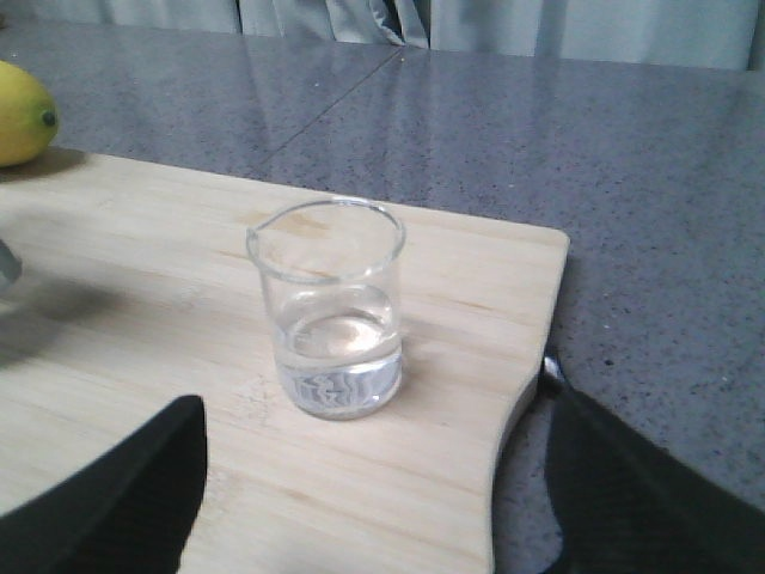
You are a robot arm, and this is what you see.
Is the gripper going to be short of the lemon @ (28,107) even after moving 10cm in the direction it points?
Yes.

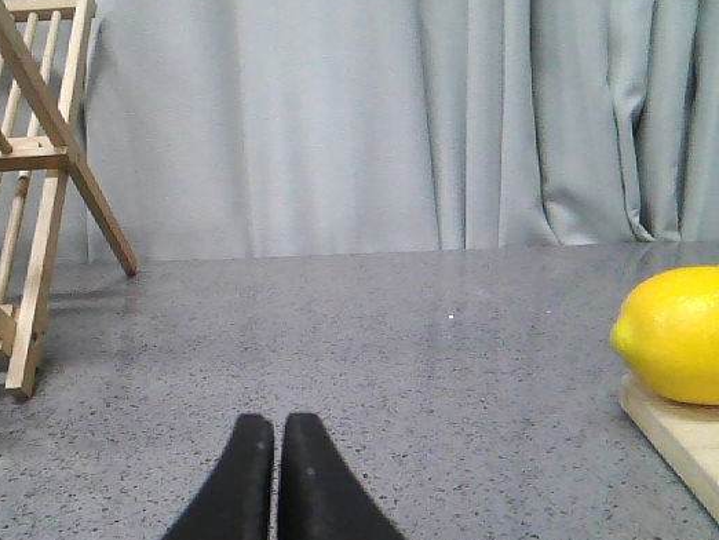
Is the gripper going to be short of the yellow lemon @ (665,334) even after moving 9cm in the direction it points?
Yes.

